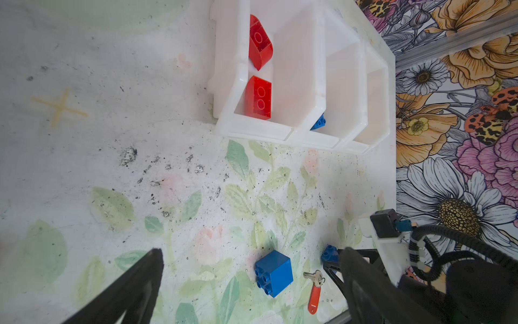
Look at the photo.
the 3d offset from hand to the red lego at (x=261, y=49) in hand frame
Right 12mm, up 99mm, forward 222mm.
